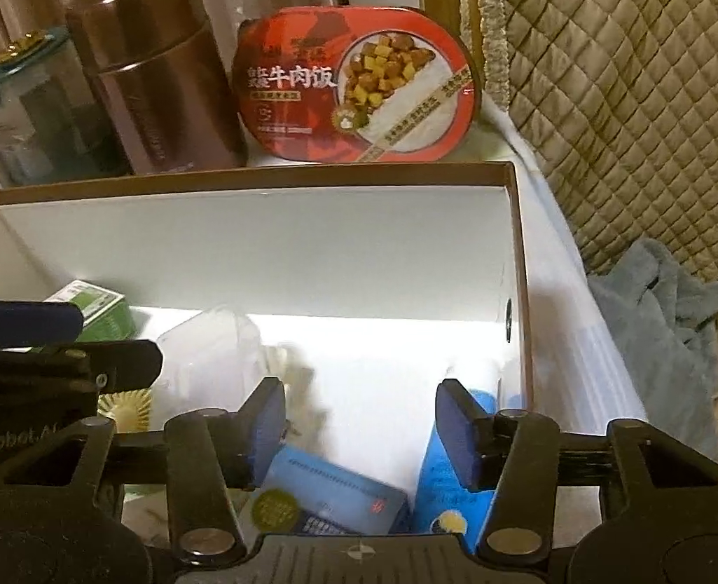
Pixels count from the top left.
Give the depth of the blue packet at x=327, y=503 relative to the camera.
20.8 cm or so.
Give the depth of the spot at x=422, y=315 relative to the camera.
31.2 cm or so.
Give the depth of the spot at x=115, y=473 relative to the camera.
7.9 cm or so.
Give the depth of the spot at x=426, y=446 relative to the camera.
26.7 cm or so.
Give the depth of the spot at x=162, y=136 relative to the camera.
38.5 cm or so.
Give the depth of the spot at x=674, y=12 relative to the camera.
40.7 cm or so.
